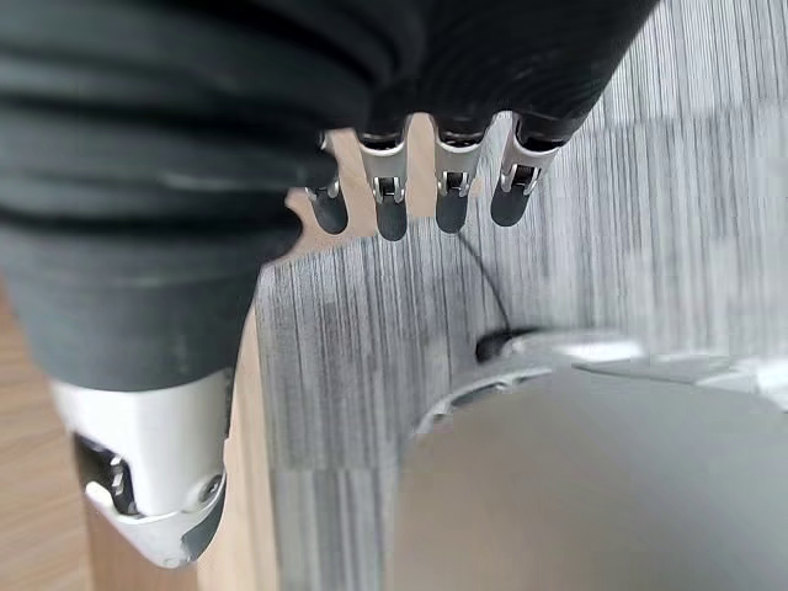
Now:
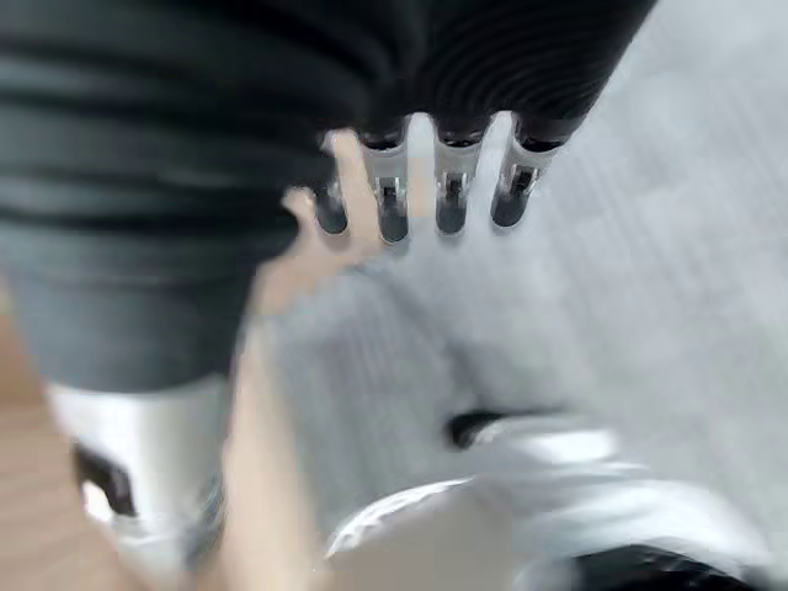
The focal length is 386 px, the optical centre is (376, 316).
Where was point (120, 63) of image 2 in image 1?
on the gripper
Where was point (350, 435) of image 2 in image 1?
[342, 395]
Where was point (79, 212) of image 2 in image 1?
on the gripper
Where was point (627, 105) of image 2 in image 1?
[735, 131]
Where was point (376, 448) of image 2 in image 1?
[364, 413]
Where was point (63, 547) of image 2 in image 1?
[57, 429]
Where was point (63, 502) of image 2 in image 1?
hidden
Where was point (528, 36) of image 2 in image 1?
on the gripper
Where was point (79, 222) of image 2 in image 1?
on the gripper
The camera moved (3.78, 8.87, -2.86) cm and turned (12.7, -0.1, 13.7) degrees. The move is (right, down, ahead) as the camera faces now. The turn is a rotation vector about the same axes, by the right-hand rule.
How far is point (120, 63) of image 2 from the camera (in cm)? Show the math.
Same point in image 1: it moves with the camera, so can't triangulate
Depth ≈ 4.3 cm
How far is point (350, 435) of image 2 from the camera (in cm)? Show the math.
Same point in image 1: (342, 395)
Lens distortion: small
Corrected for the turn = (342, 395) rotated by (-12.7, 0.1, -13.7) degrees = (372, 496)
Parallax in y = 496 - 435 = 61 px
Pixels from centre = 496 - 316 = 180 px
Depth = (focal length · move down - pixels from centre · move ahead) / parallax = (386 · 8.87 - 180 · (-2.86)) / 61 = (3423.82 - (-514.8)) / 61 = 3938.62 / 61 = 64.6 cm
